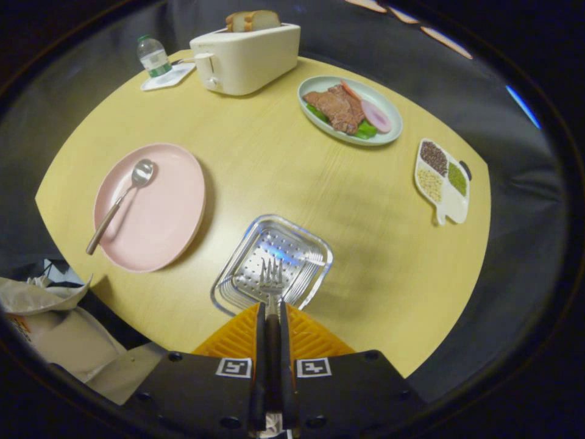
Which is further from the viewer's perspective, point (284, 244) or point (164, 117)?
point (164, 117)

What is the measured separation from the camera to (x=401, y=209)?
0.306 m

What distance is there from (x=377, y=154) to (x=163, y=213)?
14.64 inches

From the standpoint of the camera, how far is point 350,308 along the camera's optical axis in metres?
0.272

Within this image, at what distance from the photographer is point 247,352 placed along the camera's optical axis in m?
0.074

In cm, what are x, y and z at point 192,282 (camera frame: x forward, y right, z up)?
(25.0, -14.3, -10.5)

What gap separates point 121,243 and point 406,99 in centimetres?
74.0

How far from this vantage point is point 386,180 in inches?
12.25

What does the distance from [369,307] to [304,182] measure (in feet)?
0.821

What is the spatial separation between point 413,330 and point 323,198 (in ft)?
1.129

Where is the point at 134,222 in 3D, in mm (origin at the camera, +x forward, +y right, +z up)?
(245, -249, -3)

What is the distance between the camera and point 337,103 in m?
0.281

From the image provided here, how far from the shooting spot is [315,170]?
302 millimetres

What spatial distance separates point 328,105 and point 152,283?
440 mm

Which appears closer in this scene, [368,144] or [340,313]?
[340,313]

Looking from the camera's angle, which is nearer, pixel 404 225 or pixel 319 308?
pixel 319 308

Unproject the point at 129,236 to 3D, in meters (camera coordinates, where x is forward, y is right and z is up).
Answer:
(0.239, -0.258, -0.028)

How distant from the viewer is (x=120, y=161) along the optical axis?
8.80 inches

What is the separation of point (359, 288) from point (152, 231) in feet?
1.094

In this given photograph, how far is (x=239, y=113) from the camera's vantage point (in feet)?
1.008

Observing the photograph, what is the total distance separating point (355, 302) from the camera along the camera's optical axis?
0.902ft
